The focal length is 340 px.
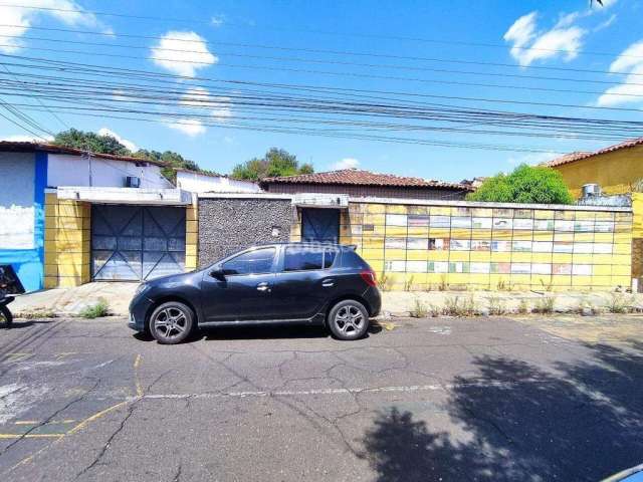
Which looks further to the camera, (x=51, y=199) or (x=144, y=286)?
(x=51, y=199)

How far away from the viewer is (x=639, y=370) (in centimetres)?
453

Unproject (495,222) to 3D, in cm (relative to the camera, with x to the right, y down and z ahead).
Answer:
(515, -55, 1016)

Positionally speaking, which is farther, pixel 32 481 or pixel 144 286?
pixel 144 286

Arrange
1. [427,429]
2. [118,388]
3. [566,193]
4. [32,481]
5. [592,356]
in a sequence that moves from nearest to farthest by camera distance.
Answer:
[32,481] → [427,429] → [118,388] → [592,356] → [566,193]

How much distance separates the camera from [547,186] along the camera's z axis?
36.7ft

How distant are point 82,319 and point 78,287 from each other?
308cm

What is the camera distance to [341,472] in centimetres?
252

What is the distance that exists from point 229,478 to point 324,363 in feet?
7.59

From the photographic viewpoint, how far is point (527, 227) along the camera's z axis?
10.2 metres

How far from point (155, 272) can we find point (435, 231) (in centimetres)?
842

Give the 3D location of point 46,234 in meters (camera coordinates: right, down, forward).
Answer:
(-7.54, -0.18, 9.44)

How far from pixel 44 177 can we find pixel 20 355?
21.6ft

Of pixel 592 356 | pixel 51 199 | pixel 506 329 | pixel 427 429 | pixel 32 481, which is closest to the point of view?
pixel 32 481

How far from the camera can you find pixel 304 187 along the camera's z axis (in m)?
17.5

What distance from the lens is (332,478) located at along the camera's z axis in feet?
8.04

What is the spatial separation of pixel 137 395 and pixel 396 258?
25.2 ft

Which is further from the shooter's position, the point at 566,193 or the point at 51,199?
the point at 566,193

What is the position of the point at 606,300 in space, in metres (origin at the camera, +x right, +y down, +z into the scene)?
(7.44, 1.56, 8.99)

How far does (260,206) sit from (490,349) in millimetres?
6757

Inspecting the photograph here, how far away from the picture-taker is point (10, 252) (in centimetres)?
938

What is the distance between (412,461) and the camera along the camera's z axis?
104 inches

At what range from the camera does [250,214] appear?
9742 mm
